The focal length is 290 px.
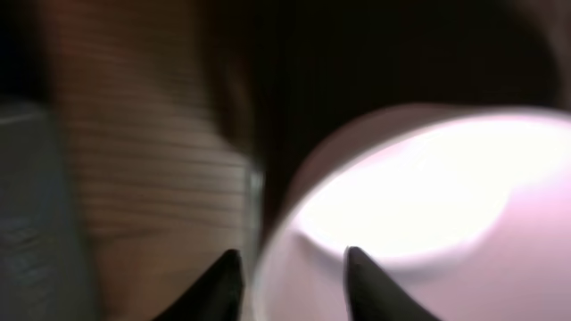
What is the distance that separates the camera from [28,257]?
4.25 inches

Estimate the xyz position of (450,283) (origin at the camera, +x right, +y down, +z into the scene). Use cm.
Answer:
(7.2, 5.4, 12.7)

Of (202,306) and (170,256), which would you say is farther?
(170,256)

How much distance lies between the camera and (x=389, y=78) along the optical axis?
0.11m

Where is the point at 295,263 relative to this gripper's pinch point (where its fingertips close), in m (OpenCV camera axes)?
(0.004, 0.008, 0.024)

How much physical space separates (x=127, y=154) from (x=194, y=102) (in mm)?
38

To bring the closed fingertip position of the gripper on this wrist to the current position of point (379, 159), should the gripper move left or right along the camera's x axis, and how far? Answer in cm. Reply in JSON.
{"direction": "right", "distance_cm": 3.7}

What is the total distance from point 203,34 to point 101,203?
3.50 inches

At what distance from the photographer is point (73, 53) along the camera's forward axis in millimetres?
101

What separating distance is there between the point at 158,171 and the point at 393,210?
10.2 cm

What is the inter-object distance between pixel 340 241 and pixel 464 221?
0.180 ft

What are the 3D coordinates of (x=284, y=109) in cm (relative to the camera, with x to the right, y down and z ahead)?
(-0.1, -2.0, 11.1)

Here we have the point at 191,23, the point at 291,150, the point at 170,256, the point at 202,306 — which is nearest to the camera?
the point at 202,306

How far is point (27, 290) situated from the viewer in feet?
0.36

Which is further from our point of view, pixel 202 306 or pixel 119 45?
pixel 119 45

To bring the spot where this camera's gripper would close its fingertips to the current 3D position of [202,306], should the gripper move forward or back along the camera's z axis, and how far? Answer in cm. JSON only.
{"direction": "back", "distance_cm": 3.5}

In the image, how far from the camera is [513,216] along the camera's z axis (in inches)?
4.46

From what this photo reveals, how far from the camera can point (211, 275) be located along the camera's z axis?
0.240 ft

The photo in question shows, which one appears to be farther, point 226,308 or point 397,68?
point 397,68

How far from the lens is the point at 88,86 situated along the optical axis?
106 mm

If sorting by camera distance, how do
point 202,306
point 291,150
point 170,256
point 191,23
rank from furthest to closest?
point 170,256, point 291,150, point 191,23, point 202,306

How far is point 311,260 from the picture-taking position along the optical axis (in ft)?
0.42

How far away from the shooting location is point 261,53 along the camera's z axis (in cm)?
10.2

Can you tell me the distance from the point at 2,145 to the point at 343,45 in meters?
0.12

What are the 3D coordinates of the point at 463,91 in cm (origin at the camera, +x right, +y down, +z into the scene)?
(6.7, -2.7, 11.0)

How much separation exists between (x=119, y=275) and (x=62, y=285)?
0.083 feet

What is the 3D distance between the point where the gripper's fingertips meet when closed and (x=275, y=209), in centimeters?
3.9
